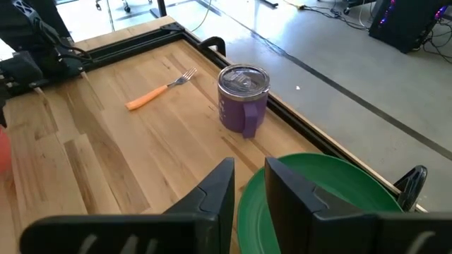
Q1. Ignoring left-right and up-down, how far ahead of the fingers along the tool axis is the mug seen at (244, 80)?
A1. 35.5 cm

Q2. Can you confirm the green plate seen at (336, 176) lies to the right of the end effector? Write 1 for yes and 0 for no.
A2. 1

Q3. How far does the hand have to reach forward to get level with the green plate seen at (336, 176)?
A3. 25.5 cm

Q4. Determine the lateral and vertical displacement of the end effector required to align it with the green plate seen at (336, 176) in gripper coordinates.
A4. right by 17.9 cm / down by 16.7 cm

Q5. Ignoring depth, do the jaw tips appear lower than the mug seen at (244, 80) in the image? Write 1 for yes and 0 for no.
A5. 1

